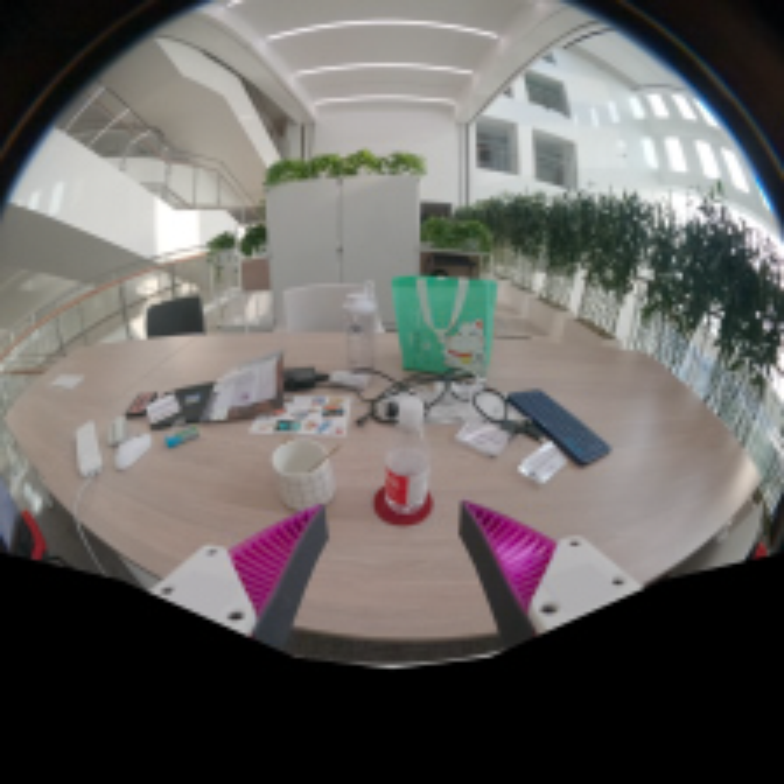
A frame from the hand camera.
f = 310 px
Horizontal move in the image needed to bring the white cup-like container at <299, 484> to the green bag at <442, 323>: right.
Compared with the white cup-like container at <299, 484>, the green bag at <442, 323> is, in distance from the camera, farther.
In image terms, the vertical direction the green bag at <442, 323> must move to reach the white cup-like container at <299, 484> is down.
